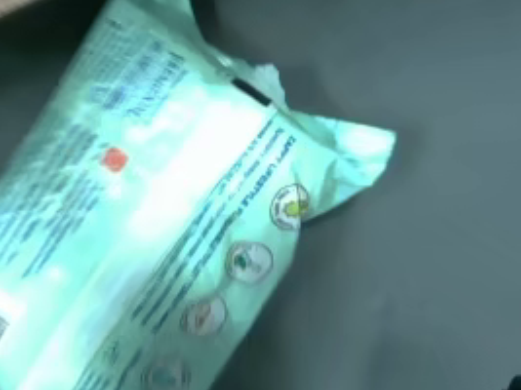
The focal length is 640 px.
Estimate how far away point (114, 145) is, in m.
0.154
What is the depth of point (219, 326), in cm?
16.5
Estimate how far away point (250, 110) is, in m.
0.151
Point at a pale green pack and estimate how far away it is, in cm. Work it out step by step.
Pixel: (143, 227)
Edge pixels: (15, 154), (251, 328)
Apparent size = √((251 − 15)² + (328 − 154)²) = 293 px
Physical size ≈ 7.6 cm
Depth = focal length × physical size ÷ apparent size = 640 × 7.6 ÷ 293 = 16.6 cm
